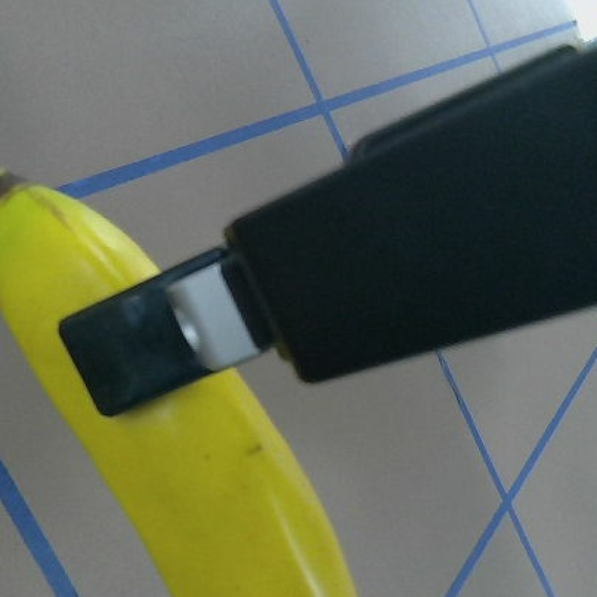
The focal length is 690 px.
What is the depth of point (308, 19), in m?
0.604
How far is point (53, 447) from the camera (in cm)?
35.8
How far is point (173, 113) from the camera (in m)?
0.469
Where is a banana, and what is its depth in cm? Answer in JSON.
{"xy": [219, 500], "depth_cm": 14.5}
